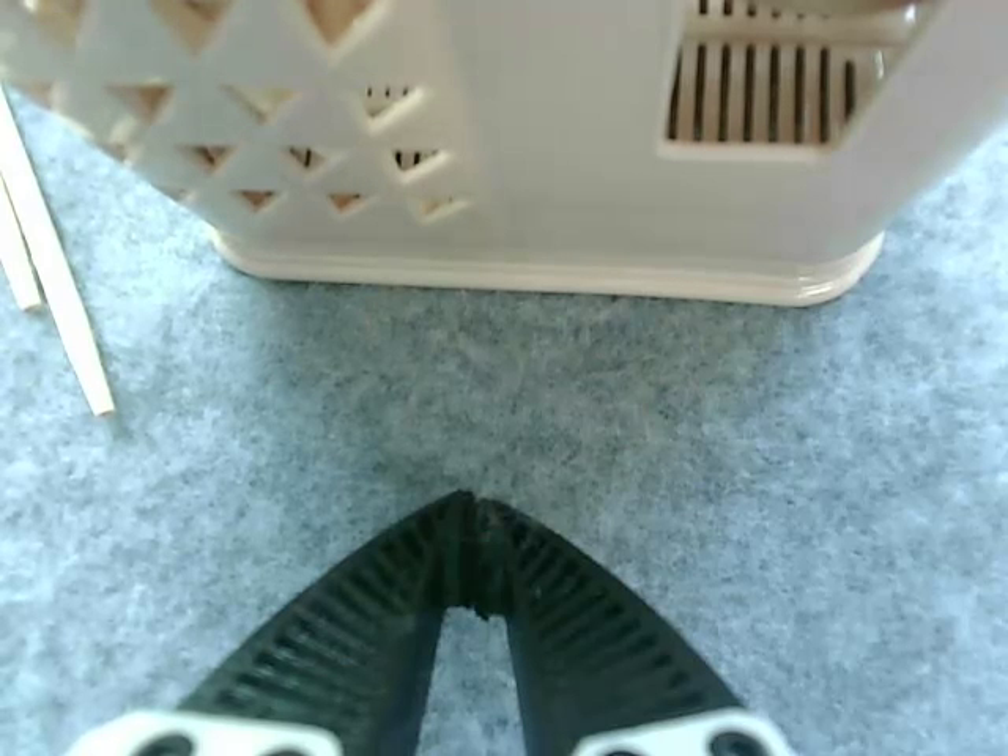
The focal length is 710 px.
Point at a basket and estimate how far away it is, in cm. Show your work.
Pixel: (520, 156)
Opposite edges: (104, 152), (969, 152)
Size in the image = 969 - 104 = 865 px
True size ~ 12.4 cm
Depth = focal length * true size / size in the image = 710 * 12.4 / 865 = 10.2 cm
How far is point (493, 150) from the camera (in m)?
0.098
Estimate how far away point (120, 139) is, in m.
0.106
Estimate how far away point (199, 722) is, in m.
0.072
